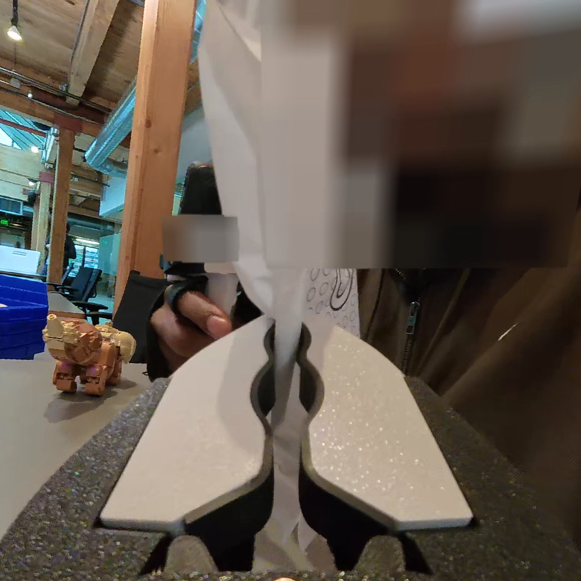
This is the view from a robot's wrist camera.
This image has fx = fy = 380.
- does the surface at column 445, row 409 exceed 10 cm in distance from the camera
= No
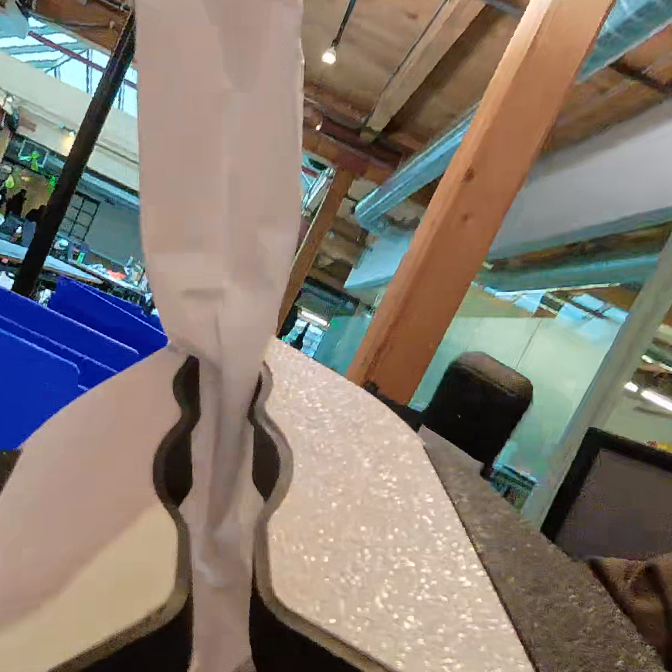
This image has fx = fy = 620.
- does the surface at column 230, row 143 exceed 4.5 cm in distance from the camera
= Yes
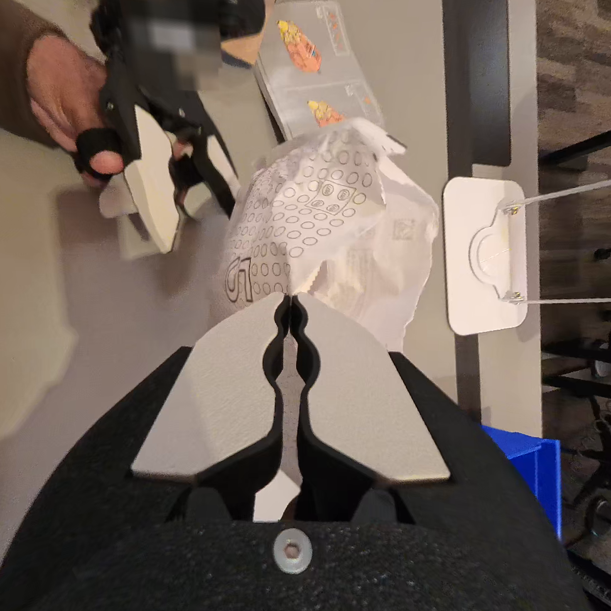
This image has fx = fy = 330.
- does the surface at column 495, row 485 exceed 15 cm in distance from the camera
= No
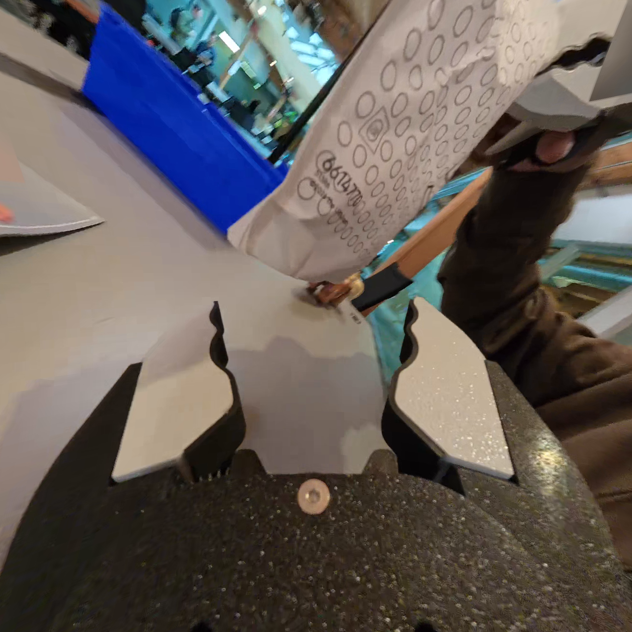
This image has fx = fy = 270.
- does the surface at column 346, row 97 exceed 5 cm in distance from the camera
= Yes
